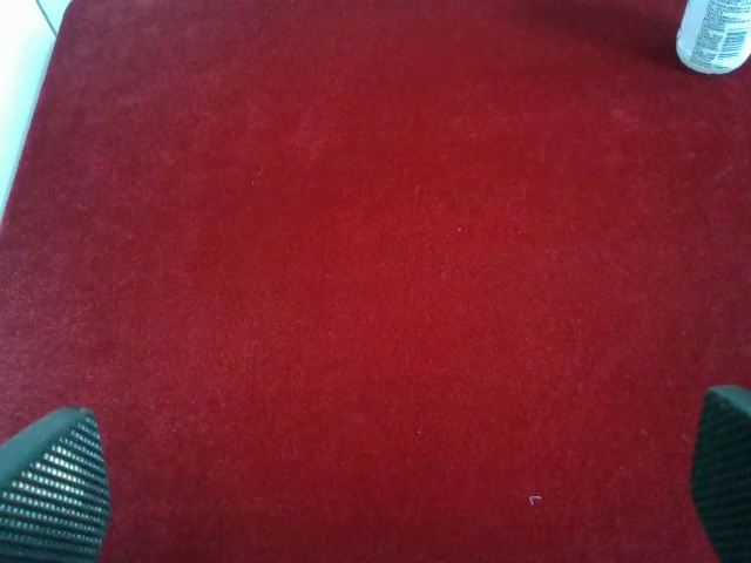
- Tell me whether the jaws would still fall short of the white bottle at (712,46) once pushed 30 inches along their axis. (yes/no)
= no
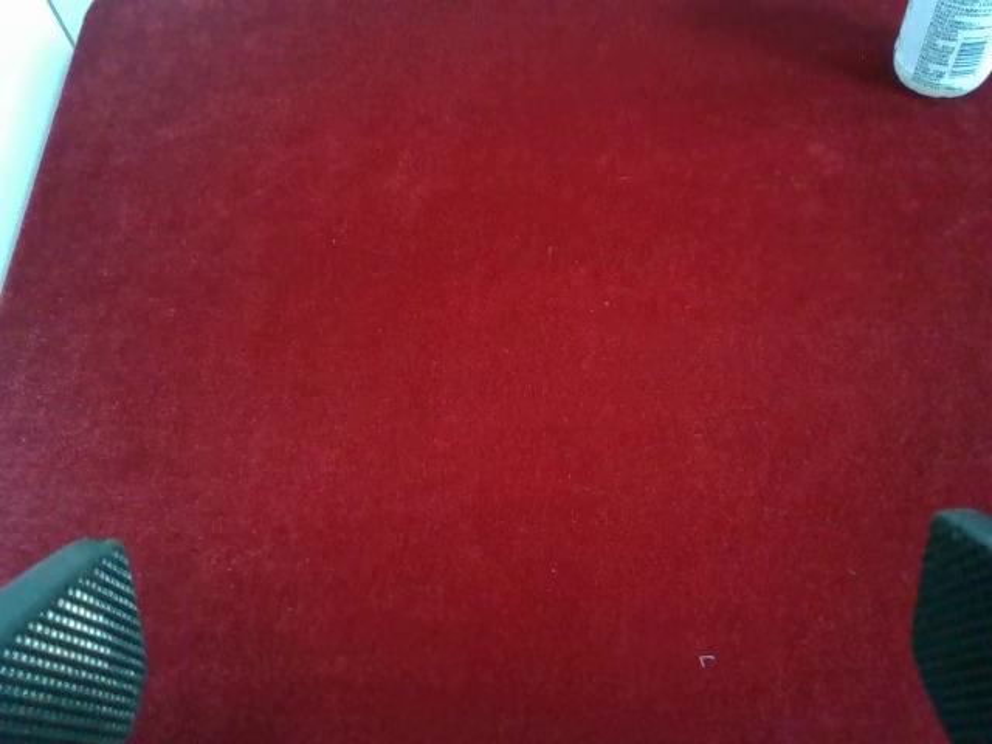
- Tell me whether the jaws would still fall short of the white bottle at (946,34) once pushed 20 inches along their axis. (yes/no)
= no
